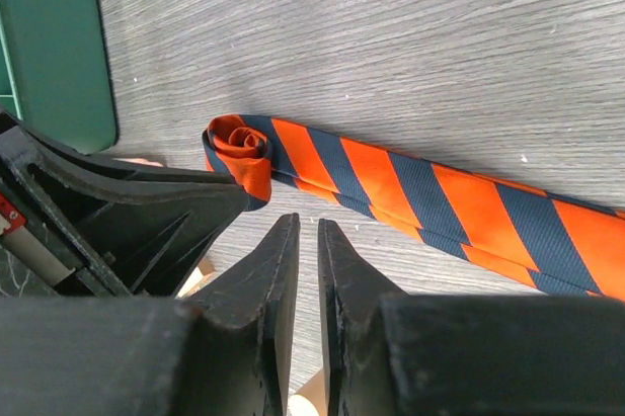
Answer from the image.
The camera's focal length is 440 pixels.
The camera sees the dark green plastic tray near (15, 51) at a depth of 32.6 centimeters.
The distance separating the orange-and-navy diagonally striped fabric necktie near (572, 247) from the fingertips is 11.7 centimeters.
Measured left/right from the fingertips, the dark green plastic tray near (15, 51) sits 22.2 centimeters left.
